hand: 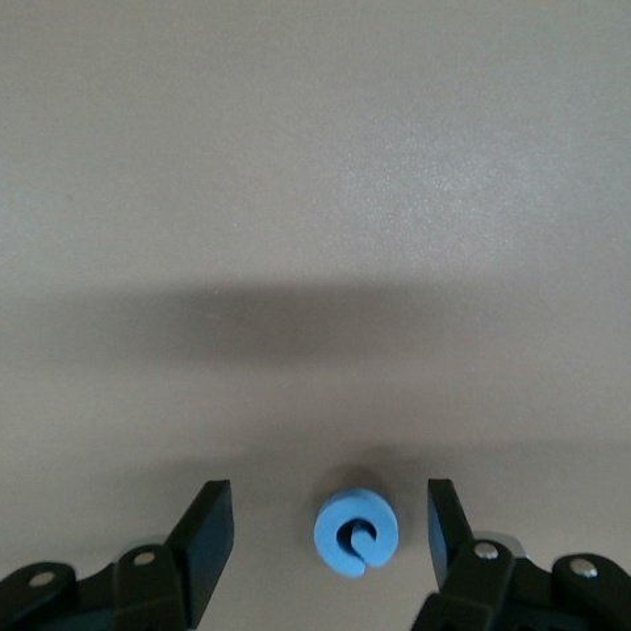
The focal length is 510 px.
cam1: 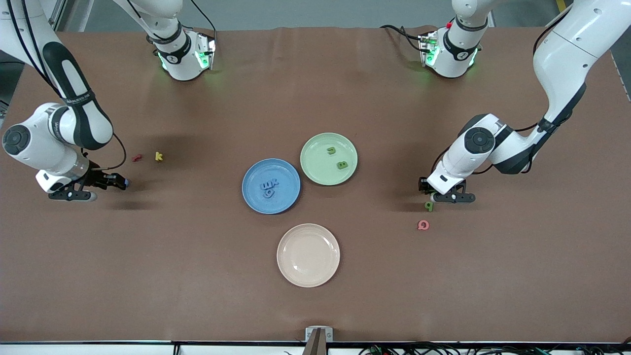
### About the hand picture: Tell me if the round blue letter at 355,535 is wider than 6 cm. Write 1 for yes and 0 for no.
0

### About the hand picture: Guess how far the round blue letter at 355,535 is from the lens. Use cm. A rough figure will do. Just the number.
19

